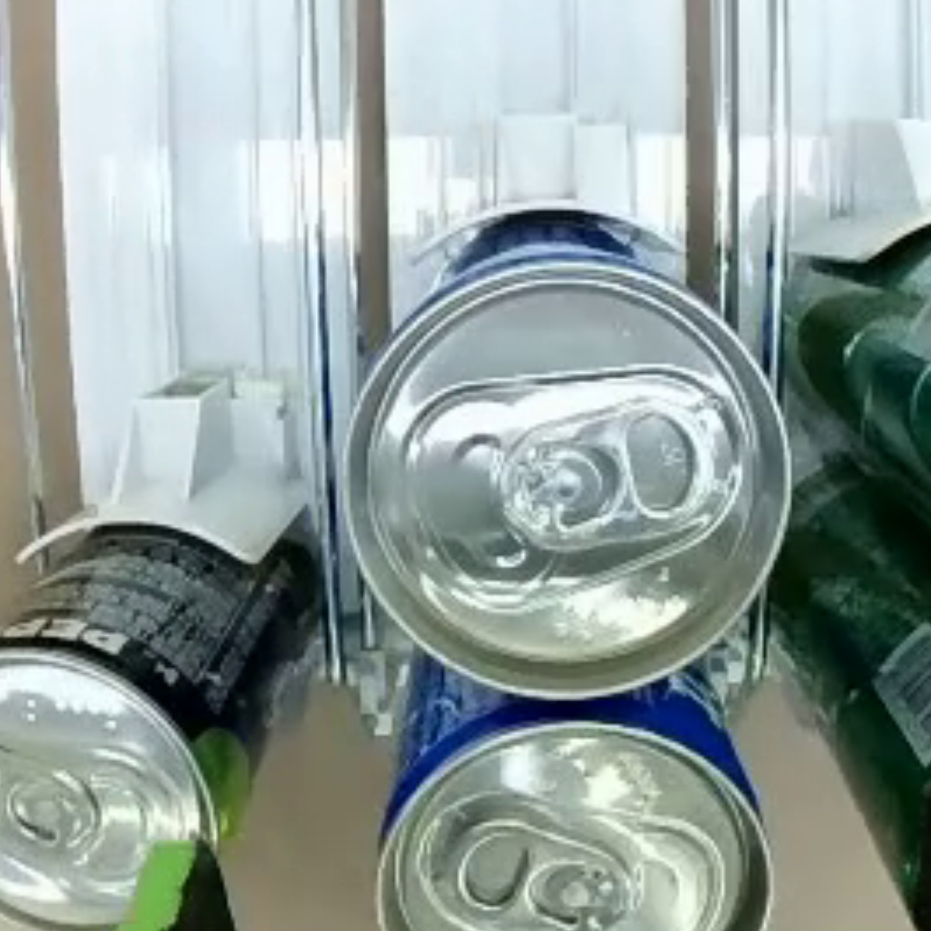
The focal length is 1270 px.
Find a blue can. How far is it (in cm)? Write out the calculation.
Pixel: (568, 470)
Endpoints: (344, 476), (789, 476)
Size in the image = 789 − 344 = 445 px
Real size ≈ 5.0 cm
Distance = focal length × real size / size in the image = 1270 × 5.0 / 445 = 14.3 cm
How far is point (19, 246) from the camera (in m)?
0.276
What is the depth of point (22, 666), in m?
0.171
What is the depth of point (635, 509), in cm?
14.0
